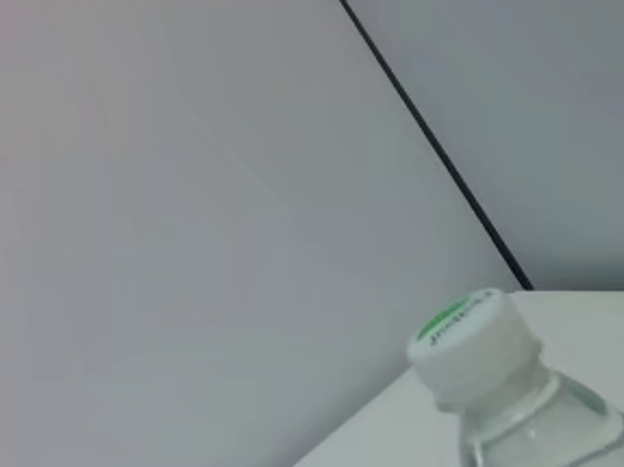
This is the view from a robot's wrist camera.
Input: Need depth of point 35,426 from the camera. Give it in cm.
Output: Estimated at 83.4 centimeters.
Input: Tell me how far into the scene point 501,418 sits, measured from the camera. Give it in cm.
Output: Depth: 34.8 centimeters.
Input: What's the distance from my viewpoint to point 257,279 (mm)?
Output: It's about 890 millimeters away.
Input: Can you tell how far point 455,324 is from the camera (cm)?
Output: Approximately 34.5 centimeters.
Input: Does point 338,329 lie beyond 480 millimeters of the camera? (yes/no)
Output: yes
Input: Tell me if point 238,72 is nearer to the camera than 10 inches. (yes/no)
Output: no
